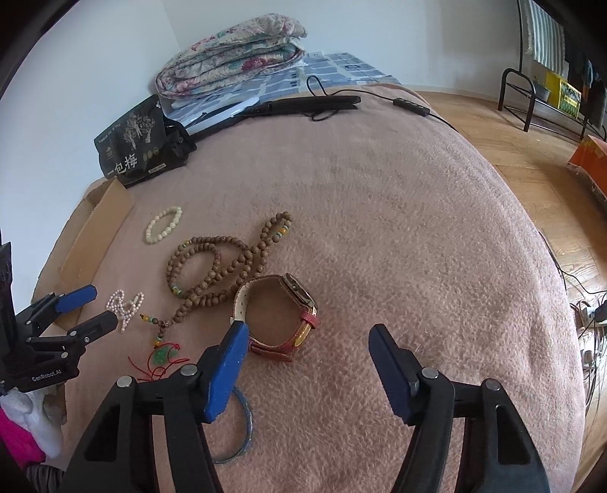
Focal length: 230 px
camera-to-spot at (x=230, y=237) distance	20.4 cm
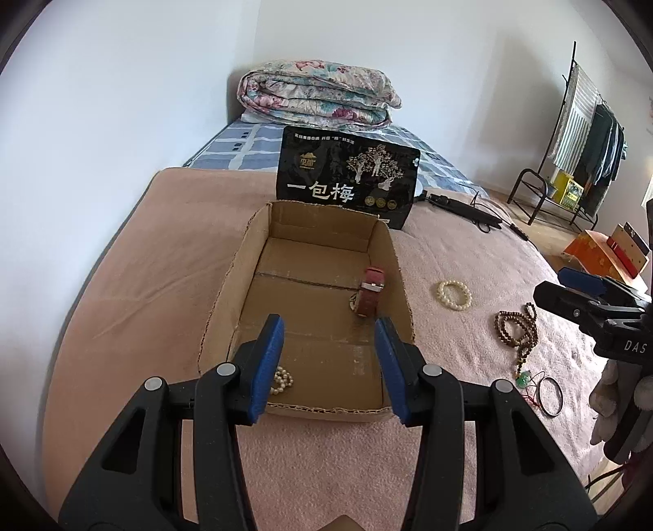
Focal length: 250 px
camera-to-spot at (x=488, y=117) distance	143.4 cm
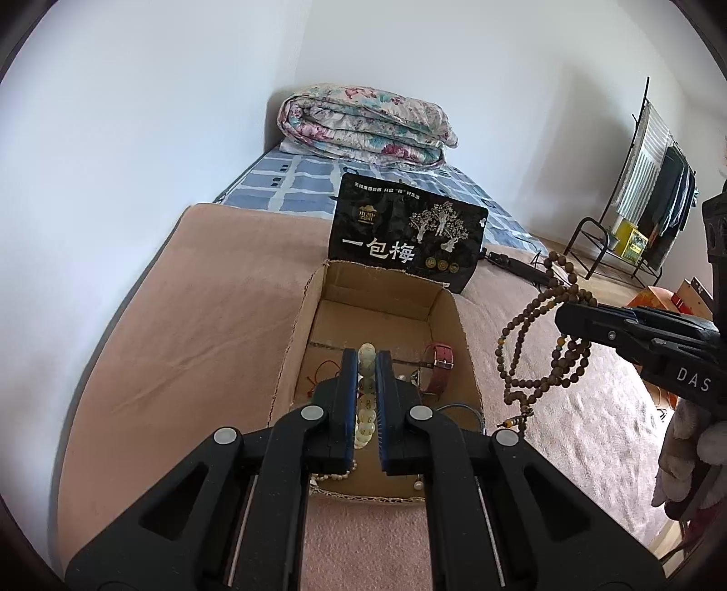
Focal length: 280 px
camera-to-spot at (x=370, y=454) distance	22.1 cm
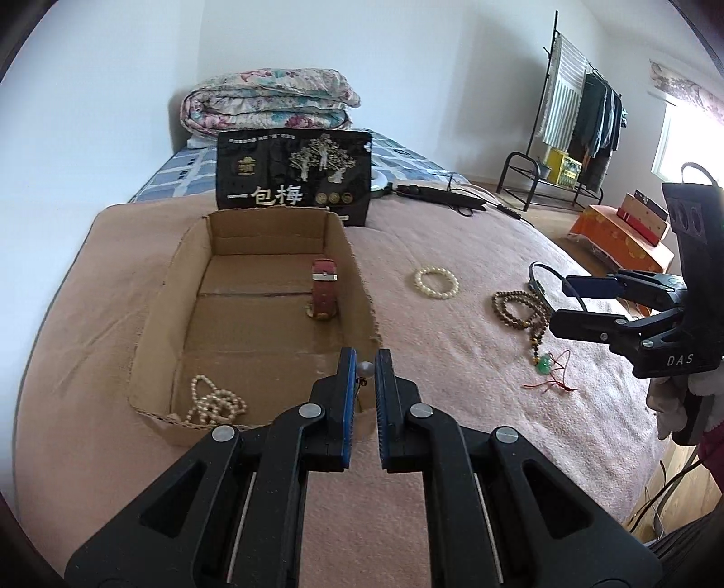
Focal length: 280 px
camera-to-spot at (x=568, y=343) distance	29.2 cm
